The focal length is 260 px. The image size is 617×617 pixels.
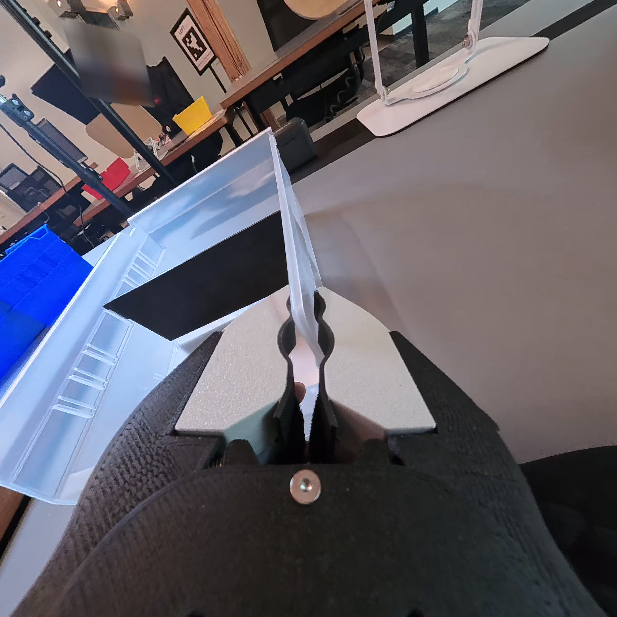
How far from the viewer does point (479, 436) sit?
0.06m

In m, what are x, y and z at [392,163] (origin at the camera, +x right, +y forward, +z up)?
(0.105, 0.325, 0.182)

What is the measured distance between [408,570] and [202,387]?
6.0 cm

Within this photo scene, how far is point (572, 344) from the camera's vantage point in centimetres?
13.6

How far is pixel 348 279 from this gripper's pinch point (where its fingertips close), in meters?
0.10

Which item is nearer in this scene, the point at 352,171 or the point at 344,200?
the point at 344,200

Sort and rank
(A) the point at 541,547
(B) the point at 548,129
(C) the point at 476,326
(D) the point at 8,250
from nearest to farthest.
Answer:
(A) the point at 541,547 < (C) the point at 476,326 < (B) the point at 548,129 < (D) the point at 8,250

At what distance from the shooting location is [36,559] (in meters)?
0.21

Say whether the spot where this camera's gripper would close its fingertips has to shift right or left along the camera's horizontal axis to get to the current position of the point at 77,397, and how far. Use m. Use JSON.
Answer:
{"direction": "left", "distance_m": 0.175}

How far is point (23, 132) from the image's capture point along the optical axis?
3497 mm

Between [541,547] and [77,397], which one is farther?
[77,397]

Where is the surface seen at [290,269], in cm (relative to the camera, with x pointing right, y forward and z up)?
(-0.8, 11.8, 1.8)

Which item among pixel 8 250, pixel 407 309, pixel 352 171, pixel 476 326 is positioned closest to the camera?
pixel 476 326

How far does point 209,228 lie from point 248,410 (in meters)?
0.33

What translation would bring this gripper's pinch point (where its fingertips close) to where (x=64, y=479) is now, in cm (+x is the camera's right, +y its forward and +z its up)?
(-16.1, 2.8, -12.3)

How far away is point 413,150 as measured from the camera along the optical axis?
1.050ft

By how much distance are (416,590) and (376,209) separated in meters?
0.29

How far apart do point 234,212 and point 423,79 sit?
1.219 feet

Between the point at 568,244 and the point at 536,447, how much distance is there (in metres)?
0.13

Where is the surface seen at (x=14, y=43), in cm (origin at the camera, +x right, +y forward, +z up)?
(-347.9, 306.8, 314.0)

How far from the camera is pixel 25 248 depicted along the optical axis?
0.42 meters

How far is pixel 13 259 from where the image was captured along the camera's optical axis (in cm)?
40.8

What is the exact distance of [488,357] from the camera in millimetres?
150

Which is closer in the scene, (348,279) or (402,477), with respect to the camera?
(402,477)

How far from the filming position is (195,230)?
34.6 centimetres

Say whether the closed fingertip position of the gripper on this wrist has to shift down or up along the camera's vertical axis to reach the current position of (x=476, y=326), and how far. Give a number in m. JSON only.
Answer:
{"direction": "down", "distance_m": 0.021}

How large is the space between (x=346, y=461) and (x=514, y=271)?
0.16 metres
